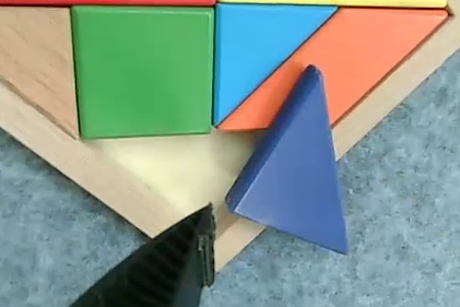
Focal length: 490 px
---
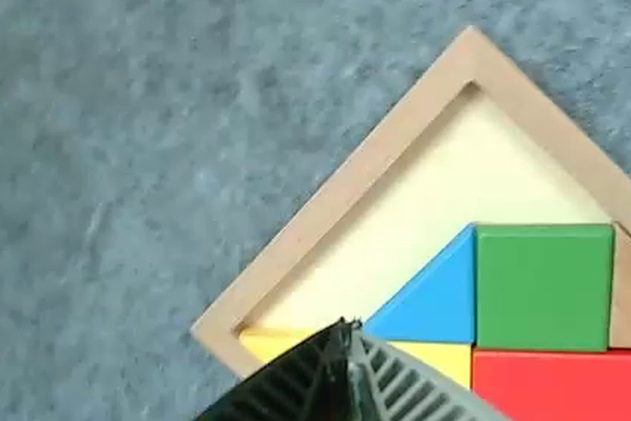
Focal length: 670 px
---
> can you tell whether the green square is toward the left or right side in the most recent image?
Right.
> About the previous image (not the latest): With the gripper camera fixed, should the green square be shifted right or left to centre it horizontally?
Right.
